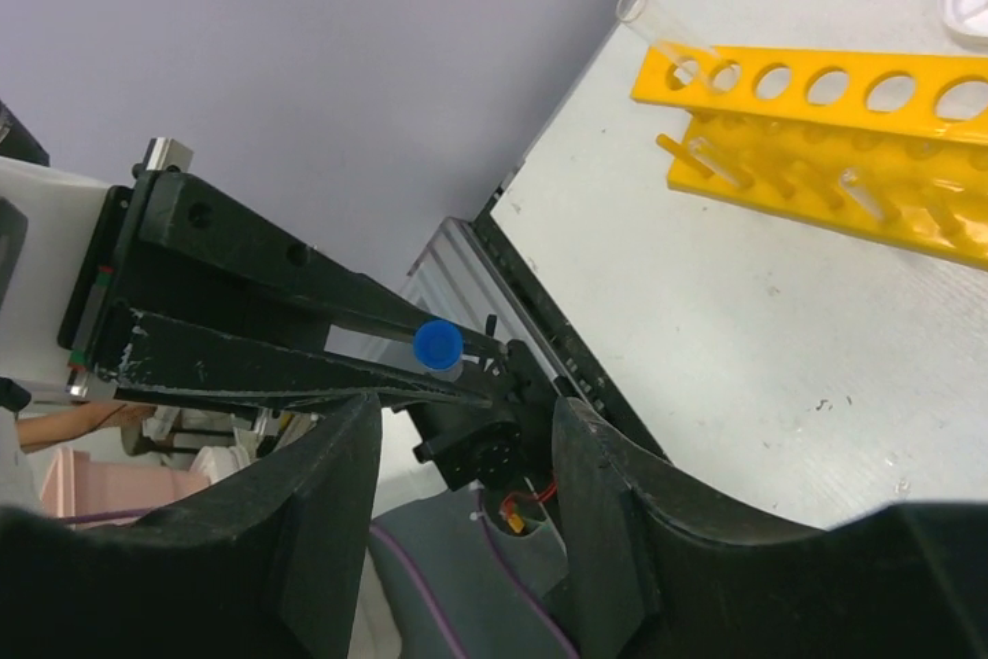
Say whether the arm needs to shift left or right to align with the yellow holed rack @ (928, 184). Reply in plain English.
I'd say right.

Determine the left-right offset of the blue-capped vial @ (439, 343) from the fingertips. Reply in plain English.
About 0.7 centimetres left.

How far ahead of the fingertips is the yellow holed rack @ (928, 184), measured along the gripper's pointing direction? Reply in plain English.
About 20.1 centimetres.

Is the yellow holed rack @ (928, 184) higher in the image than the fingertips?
Yes.

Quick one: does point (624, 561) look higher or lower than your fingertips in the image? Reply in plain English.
Point (624, 561) is lower in the image.

